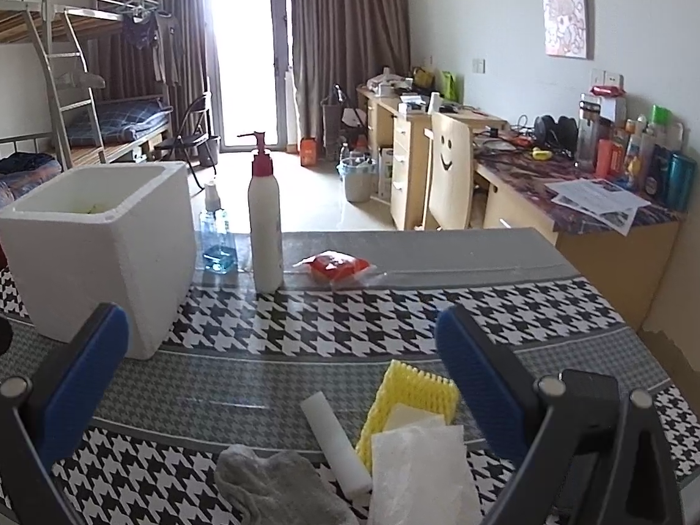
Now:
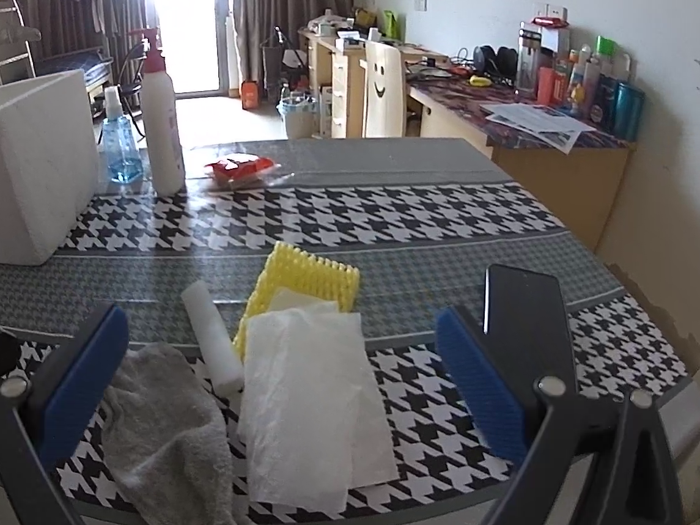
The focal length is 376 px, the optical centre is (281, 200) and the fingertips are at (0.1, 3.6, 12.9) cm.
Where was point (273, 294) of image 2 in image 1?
[391, 410]
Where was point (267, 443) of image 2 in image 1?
out of view
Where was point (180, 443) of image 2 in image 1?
out of view
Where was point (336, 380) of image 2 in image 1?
[445, 483]
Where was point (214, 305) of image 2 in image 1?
[334, 416]
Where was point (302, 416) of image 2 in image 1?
[422, 515]
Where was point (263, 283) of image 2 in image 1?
[382, 400]
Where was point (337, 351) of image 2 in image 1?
[447, 460]
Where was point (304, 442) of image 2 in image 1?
out of view
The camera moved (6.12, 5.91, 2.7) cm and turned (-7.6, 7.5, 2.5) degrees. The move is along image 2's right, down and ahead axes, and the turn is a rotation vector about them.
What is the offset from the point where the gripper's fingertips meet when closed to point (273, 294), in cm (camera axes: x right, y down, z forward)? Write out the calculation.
In image 1: (391, 410)
Lens distortion: too large to triangulate
Depth by eye ≈ 24.7 cm
Right of the camera = (x − centre x) × depth ÷ focal length = (273 − 281) × 24.7 ÷ 376 = -0.5 cm
Down from the camera = (y − centre y) × depth ÷ focal length = (294 − 200) × 24.7 ÷ 376 = 6.2 cm
Offset = (right, down, depth) − fingertips = (-0.5, 6.2, 24.7) − (0.1, 3.6, 12.9) = (-0.6, 2.6, 11.8) cm
Is that point where the fingertips would close? no
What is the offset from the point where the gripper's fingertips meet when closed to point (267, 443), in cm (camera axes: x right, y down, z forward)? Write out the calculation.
In image 1: out of view, so can't triangulate
Depth by eye ≈ 15.0 cm
Right of the camera ≈ -0.7 cm
Down from the camera ≈ 11.4 cm
Offset = (right, down, depth) − fingertips = (-0.7, 11.4, 15.0) − (0.1, 3.6, 12.9) = (-0.8, 7.8, 2.1) cm
Is that point where the fingertips would close? no
